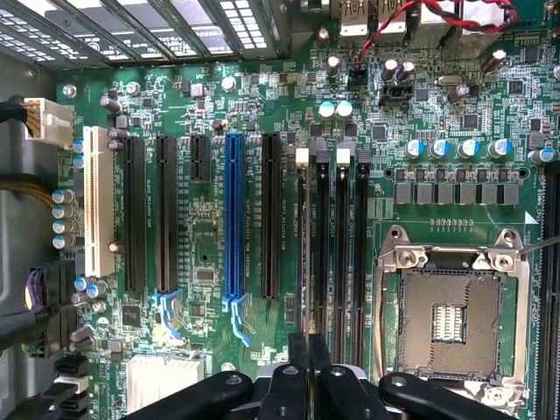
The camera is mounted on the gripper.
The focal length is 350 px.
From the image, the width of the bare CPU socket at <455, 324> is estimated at 0.049m.
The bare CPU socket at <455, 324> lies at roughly 0.182m from the camera.
